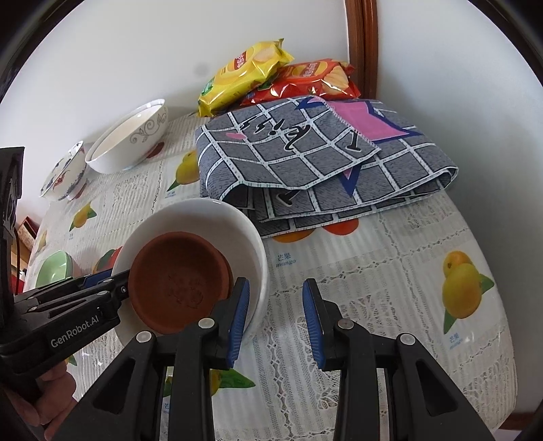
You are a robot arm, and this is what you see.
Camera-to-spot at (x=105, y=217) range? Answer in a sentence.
The spot at (x=105, y=217) lies at roughly 0.249 metres from the camera.
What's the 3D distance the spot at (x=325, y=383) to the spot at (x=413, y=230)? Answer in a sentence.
The spot at (x=325, y=383) and the spot at (x=413, y=230) are 0.155 metres apart.
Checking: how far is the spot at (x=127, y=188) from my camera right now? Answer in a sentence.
In camera coordinates, the spot at (x=127, y=188) has a depth of 0.273 metres.
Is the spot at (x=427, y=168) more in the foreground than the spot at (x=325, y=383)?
No.
